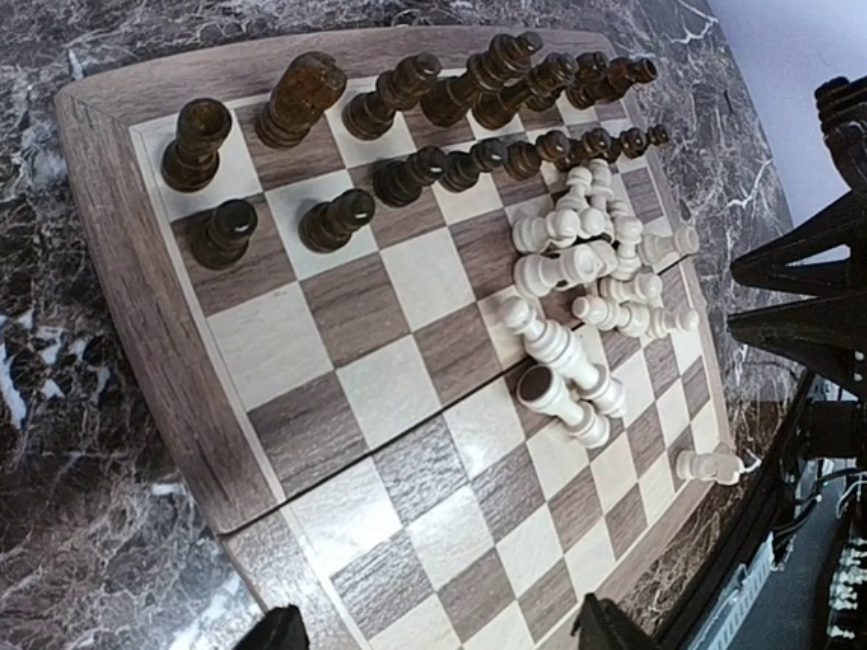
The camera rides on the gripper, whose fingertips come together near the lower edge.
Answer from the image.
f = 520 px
left/right shift for the white pawn near x=720, y=467	Right by 15.2 centimetres
the cream-white rook near x=542, y=392 horizontal offset from tool tip	Right by 3.8 centimetres
fingertips to the white pawn near x=720, y=467 along approach axis	13.7 centimetres
the board near x=350, y=437 approach-axis distance ahead of gripper	7.3 centimetres
